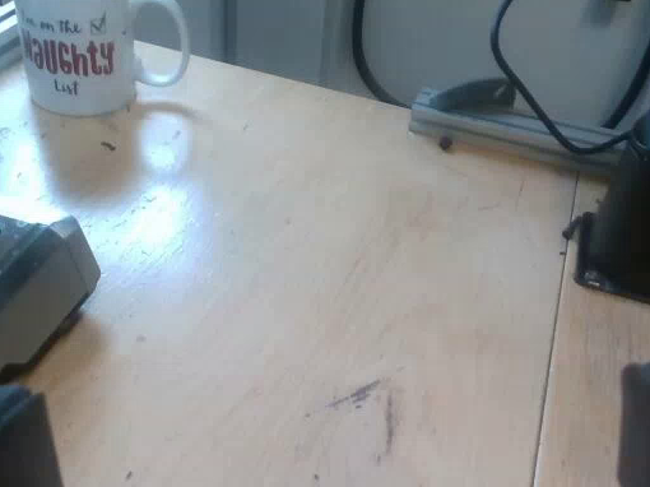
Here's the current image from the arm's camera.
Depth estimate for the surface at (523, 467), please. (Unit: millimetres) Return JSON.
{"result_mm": 375}

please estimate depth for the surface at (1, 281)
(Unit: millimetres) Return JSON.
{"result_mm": 359}

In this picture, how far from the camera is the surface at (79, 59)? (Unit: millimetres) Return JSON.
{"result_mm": 560}

